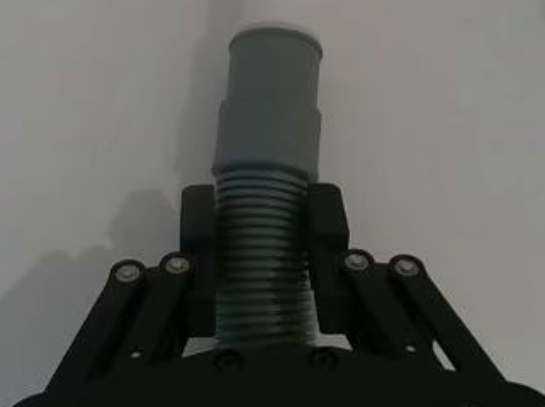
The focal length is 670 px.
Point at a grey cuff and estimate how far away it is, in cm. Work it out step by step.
Location: (269, 83)
Edge pixels: (224, 97), (317, 103)
Apparent size = sqrt((317 - 224)^2 + (103 - 97)^2) = 93 px
Actual size ≈ 2.5 cm
Depth = focal length * actual size / apparent size = 670 * 2.5 / 93 = 18.0 cm
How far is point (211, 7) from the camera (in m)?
0.217
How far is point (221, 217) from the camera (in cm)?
16.8
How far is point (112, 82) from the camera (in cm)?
20.3
